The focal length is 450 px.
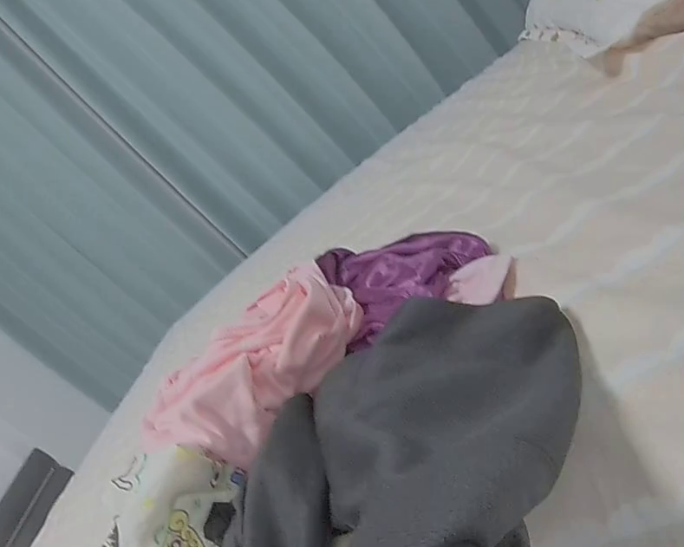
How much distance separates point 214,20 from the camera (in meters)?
1.447

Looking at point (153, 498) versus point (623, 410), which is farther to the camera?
point (153, 498)

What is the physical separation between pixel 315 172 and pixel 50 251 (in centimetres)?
142.4

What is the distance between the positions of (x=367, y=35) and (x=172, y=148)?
0.830 meters

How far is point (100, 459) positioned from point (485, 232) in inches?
42.84

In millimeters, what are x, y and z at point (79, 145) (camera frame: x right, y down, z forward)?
(-1083, -566, 1748)

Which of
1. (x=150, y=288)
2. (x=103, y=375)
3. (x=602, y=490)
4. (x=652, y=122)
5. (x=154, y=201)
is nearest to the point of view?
(x=602, y=490)

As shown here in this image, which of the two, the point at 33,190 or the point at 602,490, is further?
the point at 33,190

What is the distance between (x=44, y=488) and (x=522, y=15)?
310.7 cm

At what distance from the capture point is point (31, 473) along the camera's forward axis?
2097mm

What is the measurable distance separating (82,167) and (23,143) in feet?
1.075

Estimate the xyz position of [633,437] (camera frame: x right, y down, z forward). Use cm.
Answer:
(12.9, 6.7, 16.5)

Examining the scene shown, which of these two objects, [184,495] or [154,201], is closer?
[184,495]

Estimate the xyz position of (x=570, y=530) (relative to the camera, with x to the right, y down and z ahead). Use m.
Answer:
(0.097, 0.105, 0.154)

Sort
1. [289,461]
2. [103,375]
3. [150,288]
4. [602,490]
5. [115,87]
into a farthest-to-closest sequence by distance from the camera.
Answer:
[103,375] → [150,288] → [115,87] → [289,461] → [602,490]

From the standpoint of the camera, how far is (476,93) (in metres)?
0.921

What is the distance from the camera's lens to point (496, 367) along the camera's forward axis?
0.193 m

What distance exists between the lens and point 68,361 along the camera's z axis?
98.40 inches

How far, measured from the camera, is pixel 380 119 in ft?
5.076

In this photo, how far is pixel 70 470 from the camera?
7.406ft

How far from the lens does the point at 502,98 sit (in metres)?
0.731

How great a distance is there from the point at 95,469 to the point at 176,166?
1185 millimetres

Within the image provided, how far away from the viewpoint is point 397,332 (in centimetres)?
24.5
